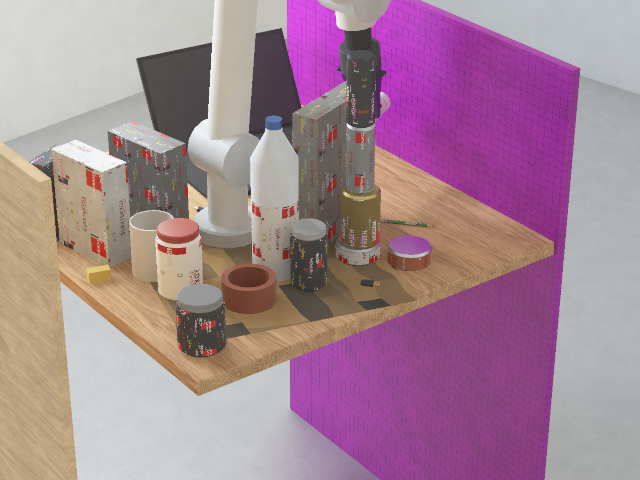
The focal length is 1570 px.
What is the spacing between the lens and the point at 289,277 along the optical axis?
2926 millimetres

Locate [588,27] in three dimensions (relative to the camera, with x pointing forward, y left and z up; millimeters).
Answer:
(6021, -1032, 817)

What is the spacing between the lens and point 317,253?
284.7cm

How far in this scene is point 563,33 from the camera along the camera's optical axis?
611.6 centimetres

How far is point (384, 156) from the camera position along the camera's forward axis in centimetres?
340.1

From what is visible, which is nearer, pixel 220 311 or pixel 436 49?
pixel 220 311

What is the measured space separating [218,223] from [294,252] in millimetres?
241

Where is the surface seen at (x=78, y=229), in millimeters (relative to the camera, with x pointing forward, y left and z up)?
(2987, 460, 20)

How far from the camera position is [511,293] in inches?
126.54

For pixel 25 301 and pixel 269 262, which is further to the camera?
pixel 269 262

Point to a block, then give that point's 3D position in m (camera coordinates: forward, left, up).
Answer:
[98, 274], at (2.910, 0.411, -0.064)

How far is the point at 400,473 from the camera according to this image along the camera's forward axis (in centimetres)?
375.9

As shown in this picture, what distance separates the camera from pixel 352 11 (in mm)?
3015

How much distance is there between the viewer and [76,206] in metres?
2.964

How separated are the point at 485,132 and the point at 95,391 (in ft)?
5.020

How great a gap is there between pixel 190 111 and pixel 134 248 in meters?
0.586

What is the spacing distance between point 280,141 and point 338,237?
0.276m

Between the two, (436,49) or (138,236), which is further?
(436,49)

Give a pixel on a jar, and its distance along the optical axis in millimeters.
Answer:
[308, 255], 2845 millimeters
